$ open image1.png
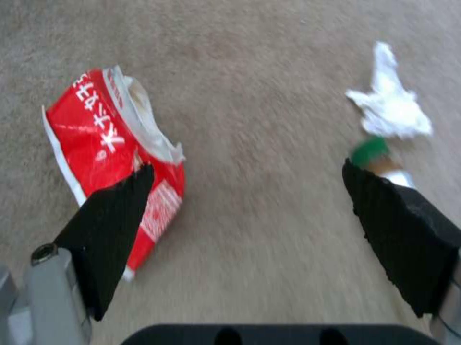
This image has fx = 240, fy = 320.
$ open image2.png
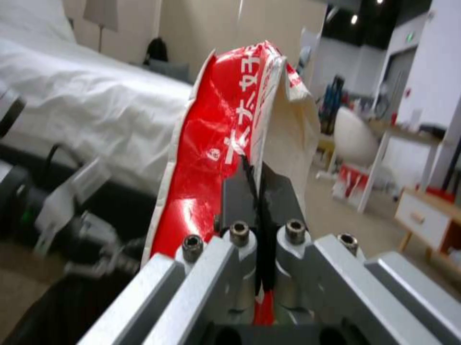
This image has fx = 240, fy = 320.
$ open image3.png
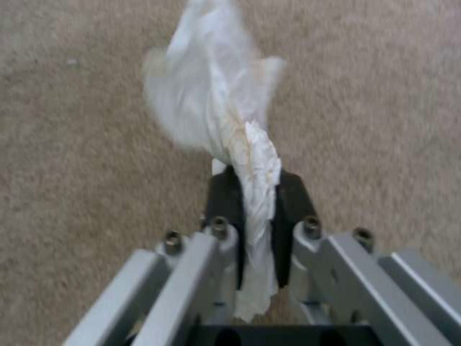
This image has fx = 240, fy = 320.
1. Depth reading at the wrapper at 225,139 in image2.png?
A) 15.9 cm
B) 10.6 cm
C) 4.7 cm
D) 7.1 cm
A
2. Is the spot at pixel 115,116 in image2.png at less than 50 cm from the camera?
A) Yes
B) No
B
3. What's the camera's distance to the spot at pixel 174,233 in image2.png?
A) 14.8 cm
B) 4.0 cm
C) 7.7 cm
A
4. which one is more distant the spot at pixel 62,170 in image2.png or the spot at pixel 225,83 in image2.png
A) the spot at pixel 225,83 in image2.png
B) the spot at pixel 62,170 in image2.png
B
